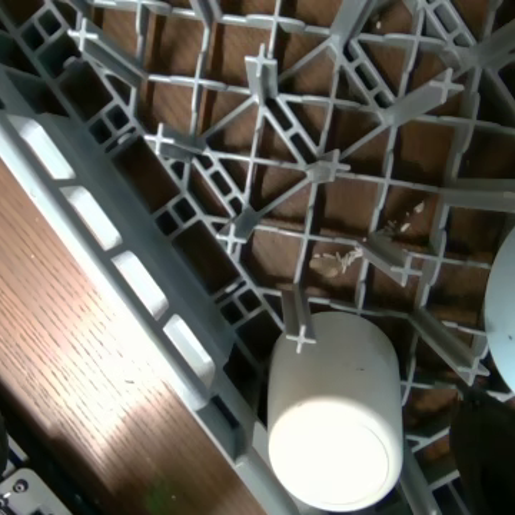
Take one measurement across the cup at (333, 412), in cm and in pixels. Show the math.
Physical size ≈ 6.0 cm
Edge pixels: (268, 412), (401, 412)
Apparent size = 401 − 268 = 133 px
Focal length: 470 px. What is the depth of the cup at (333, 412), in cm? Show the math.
Depth = focal length × physical size ÷ apparent size = 470 × 6.0 ÷ 133 = 21.2 cm
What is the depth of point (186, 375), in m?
0.210
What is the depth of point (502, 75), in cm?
25.3
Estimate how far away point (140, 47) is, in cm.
26.9
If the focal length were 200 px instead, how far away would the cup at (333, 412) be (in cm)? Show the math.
Depth = focal length × physical size ÷ apparent size = 200 × 6.0 ÷ 133 = 9.0 cm
